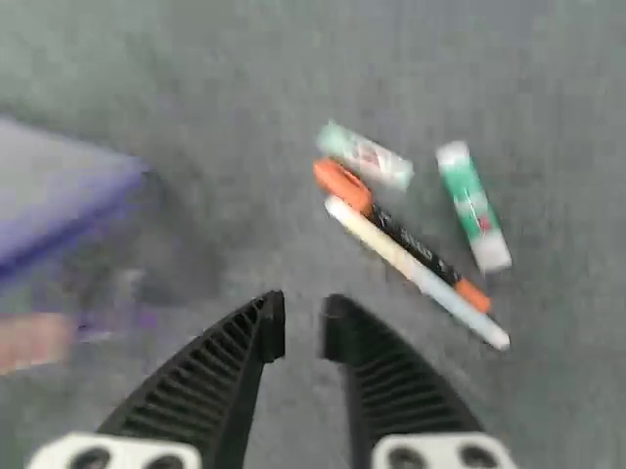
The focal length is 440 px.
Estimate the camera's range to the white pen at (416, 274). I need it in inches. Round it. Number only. 11
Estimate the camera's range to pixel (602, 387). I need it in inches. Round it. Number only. 11
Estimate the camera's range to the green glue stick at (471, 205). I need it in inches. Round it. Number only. 11
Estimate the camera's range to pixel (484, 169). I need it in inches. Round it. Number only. 11
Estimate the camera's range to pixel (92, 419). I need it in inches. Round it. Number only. 10
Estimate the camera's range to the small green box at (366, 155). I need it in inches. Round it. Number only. 11
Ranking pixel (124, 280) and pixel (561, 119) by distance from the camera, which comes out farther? pixel (561, 119)
